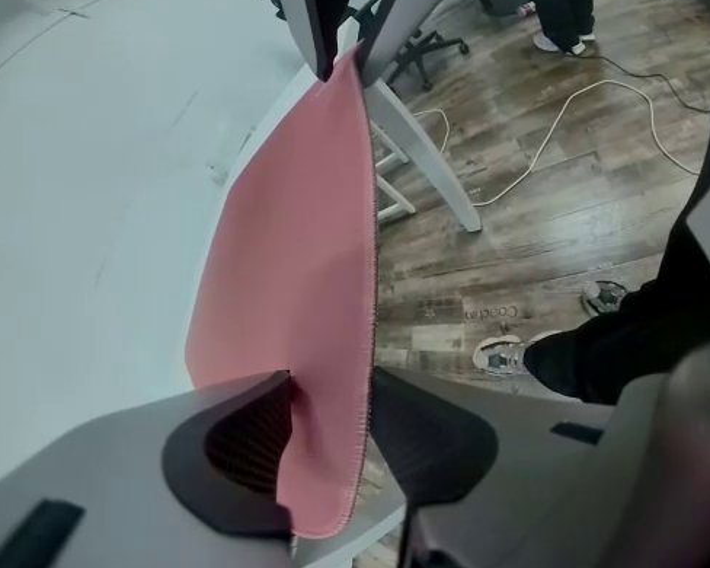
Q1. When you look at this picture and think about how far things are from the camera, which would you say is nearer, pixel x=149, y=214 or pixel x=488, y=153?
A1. Pixel x=149, y=214.

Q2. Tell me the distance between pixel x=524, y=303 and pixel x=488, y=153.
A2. Approx. 61.1cm.

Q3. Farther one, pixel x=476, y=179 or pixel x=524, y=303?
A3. Pixel x=476, y=179.

